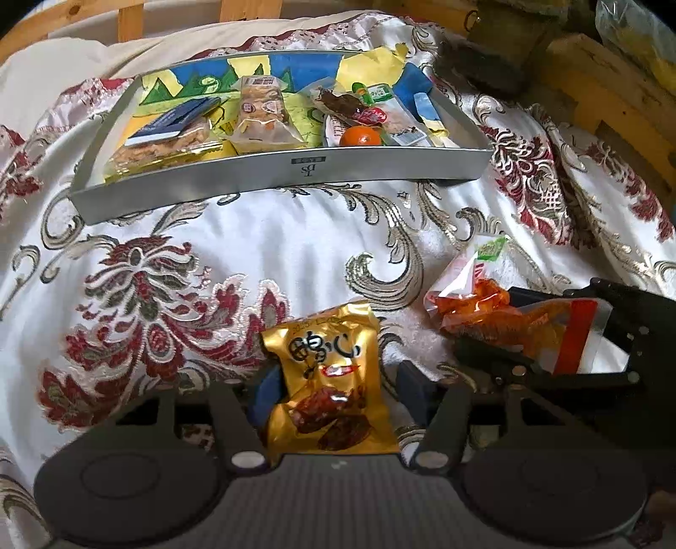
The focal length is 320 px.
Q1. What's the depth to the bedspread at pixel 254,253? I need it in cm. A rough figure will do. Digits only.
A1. 18

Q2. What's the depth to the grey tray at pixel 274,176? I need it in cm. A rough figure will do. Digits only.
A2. 21

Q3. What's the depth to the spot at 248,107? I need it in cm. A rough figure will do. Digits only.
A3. 20

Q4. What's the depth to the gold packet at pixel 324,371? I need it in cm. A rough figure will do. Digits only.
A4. 15

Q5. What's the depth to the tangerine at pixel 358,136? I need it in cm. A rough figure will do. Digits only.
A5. 21

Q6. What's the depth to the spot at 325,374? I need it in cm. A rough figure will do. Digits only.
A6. 15

